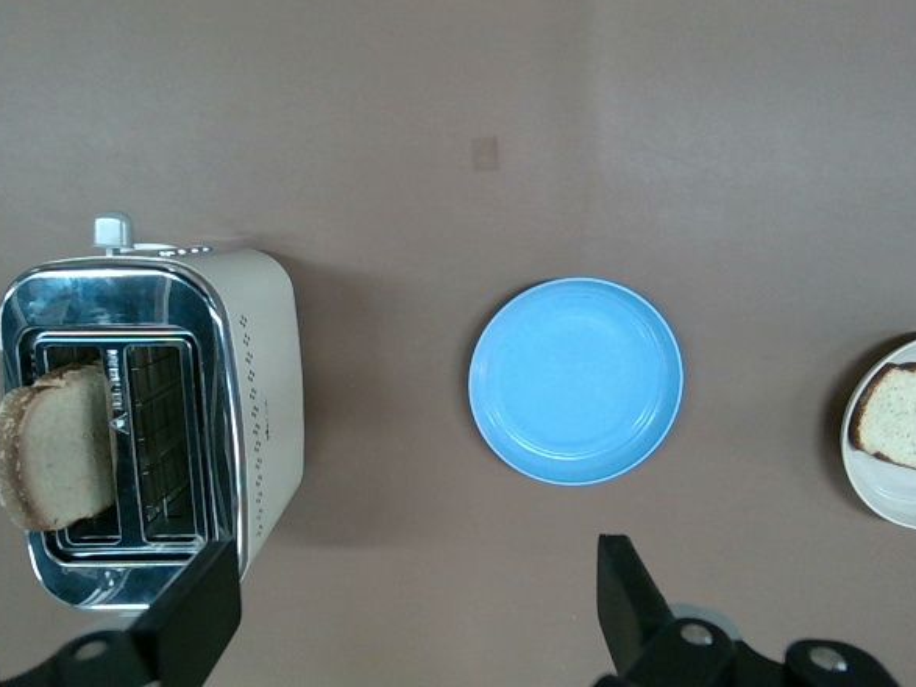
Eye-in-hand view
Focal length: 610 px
Operator: To hold on to the toaster with a single half-width crop, which side should I cut away, right or left?
Robot: Right.
Operator: Would the test x > width / 2 evaluate to true for the toaster?
Robot: No.
